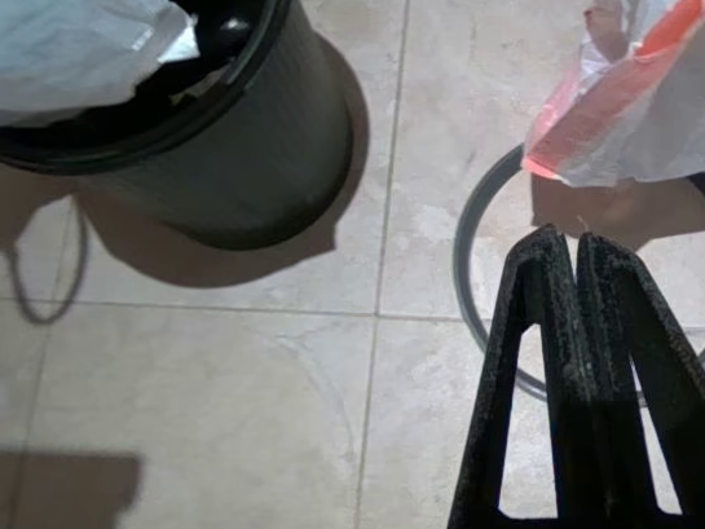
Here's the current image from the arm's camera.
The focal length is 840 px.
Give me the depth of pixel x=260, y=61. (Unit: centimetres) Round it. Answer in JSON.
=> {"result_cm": 54}
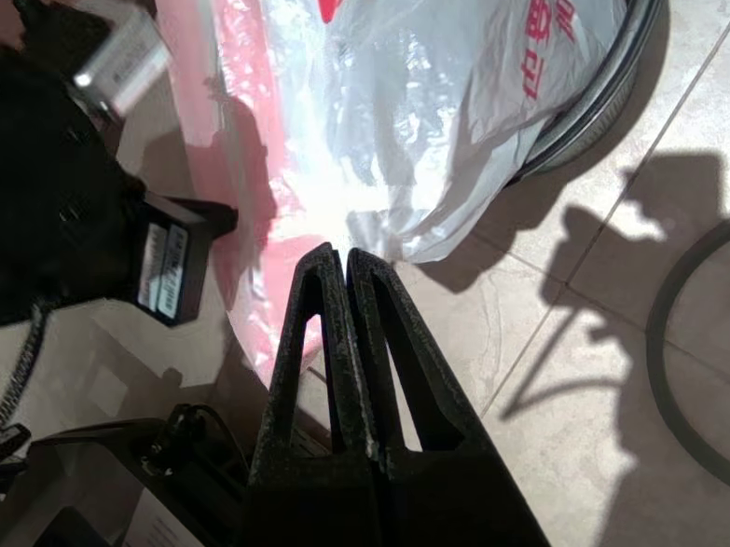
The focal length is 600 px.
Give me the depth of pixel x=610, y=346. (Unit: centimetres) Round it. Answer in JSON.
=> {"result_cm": 57}
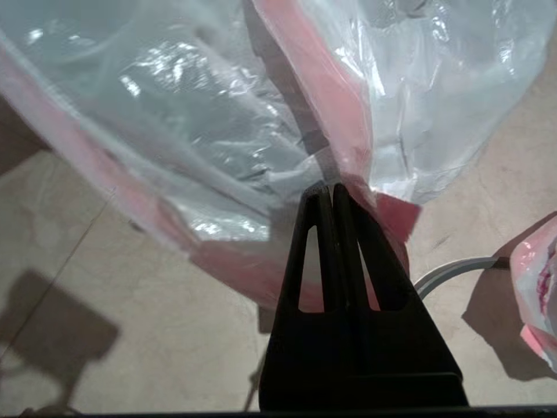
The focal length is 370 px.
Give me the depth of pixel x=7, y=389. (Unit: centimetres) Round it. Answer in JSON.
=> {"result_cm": 46}
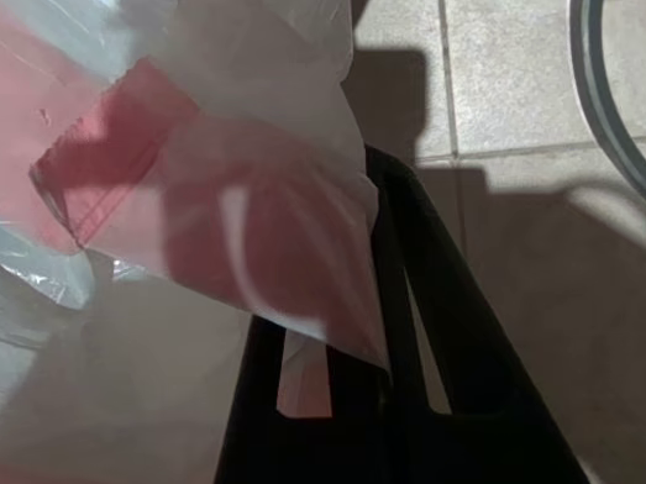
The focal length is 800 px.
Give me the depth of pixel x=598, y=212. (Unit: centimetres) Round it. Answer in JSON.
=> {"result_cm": 45}
